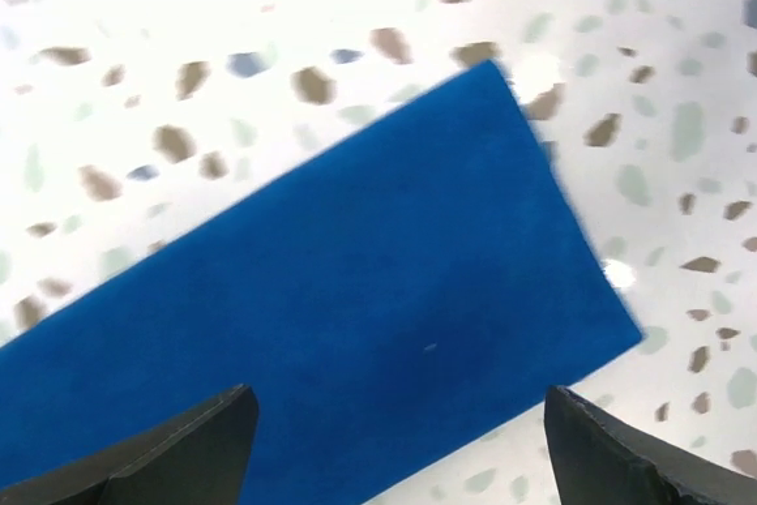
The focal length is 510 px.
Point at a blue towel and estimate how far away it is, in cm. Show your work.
Position in the image: (401, 292)
Edge pixels: (215, 218), (374, 495)
Apparent span = √((374 - 215)² + (495 - 218)²) = 319 px
Actual span ≈ 15.5 cm
Distance from the camera = focal length × actual span / apparent span = 510 × 15.5 / 319 = 24.8 cm
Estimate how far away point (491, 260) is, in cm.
24.2
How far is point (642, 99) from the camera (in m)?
0.24
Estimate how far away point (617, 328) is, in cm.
24.8
